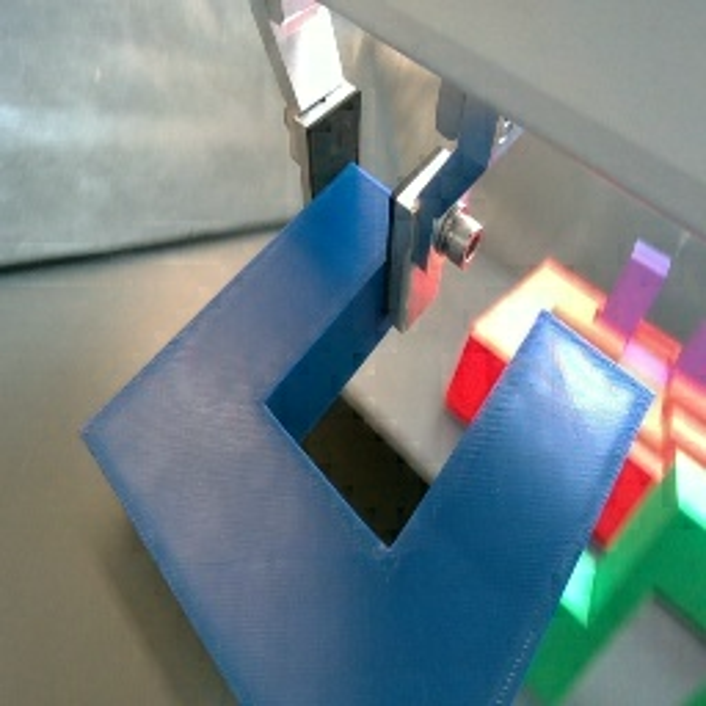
what depth is the surface at [164, 558] at
Answer in a sentence.
The camera is 9.7 cm from the surface at [164, 558].
Estimate the real-world distance between the surface at [199, 153] and the surface at [169, 646]. Tell me briefly.
Best guess: 31.9 cm.
What depth does the camera see the surface at [332, 417] at? Tell me briefly.
Roughly 22.5 cm.
